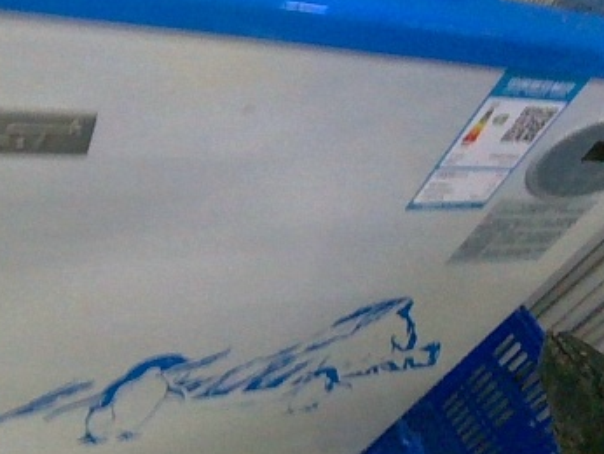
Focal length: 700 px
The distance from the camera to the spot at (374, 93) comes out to three hundred twenty-eight millimetres.
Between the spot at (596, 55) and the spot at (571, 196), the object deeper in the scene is the spot at (571, 196).
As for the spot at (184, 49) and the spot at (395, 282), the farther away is the spot at (395, 282).
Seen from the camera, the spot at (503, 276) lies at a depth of five hundred forty millimetres.
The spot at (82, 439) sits four hundred ninety-nine millimetres from the camera.
